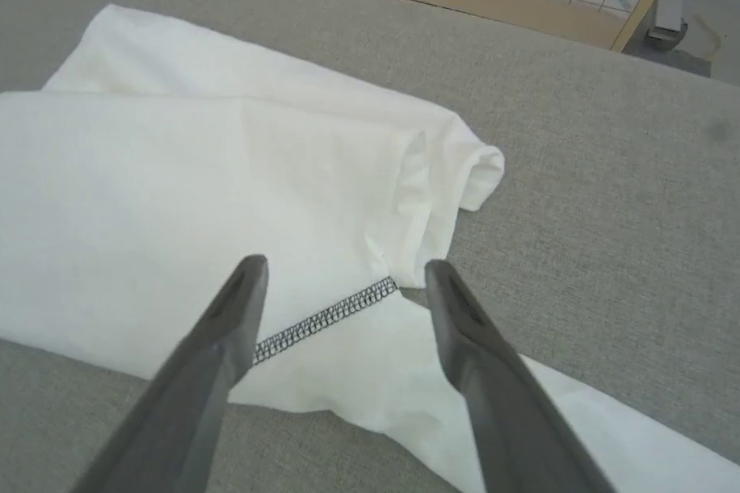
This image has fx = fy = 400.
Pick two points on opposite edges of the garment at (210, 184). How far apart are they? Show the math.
Physical size: about 18.5 cm
Edge pixels: (144, 377), (258, 46)
Size in pixels = sqrt((258 - 144)^2 + (377 - 46)^2) = 350 px
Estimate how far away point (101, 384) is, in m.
0.179
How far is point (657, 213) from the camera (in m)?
0.192
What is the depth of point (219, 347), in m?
0.076
